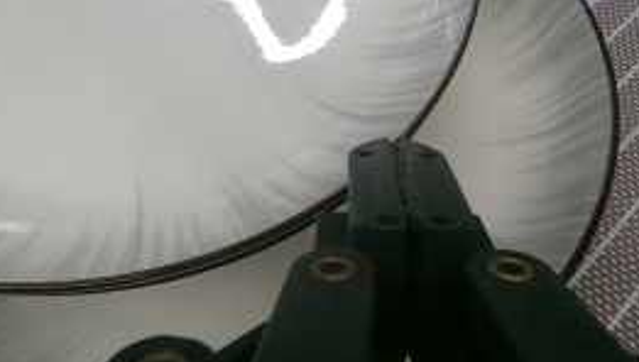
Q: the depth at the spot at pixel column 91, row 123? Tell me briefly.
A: It's roughly 0.179 m from the lens.
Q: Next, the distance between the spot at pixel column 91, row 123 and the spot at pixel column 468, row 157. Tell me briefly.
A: ~0.122 m
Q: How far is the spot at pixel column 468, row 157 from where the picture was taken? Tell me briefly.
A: Somewhere near 0.152 m.
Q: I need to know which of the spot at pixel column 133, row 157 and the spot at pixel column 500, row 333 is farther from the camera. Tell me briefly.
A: The spot at pixel column 133, row 157, I'd say.
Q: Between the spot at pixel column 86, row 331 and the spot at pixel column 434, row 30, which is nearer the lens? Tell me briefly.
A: The spot at pixel column 86, row 331, it seems.
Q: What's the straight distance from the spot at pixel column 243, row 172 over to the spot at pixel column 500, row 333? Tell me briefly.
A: Best guess: 0.119 m.
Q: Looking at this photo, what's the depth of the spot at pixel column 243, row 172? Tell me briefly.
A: Its depth is about 0.168 m.
